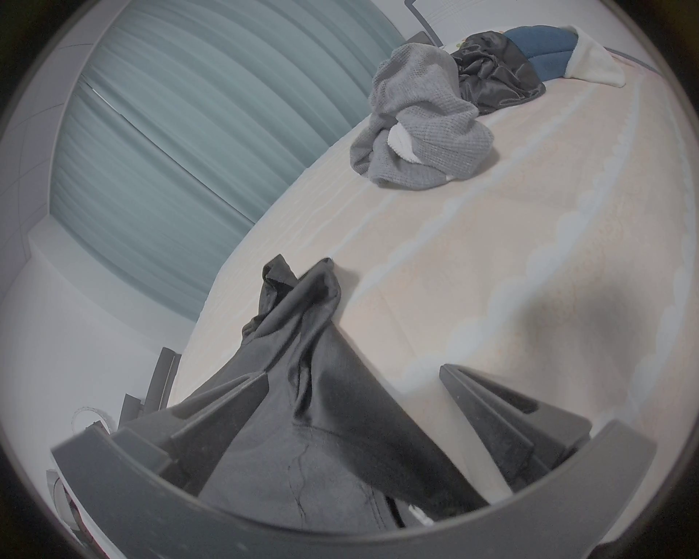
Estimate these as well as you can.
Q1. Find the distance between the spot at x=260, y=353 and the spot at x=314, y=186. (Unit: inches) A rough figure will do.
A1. 18 inches.

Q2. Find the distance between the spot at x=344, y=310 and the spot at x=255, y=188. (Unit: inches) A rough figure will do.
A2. 54 inches.

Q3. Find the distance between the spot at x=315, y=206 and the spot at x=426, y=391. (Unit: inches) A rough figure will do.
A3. 14 inches.

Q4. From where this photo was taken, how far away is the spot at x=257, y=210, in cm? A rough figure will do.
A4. 127 centimetres.

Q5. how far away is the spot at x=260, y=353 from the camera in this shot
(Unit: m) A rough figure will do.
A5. 0.18 metres.

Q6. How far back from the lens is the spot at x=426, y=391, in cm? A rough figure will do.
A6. 8 centimetres.

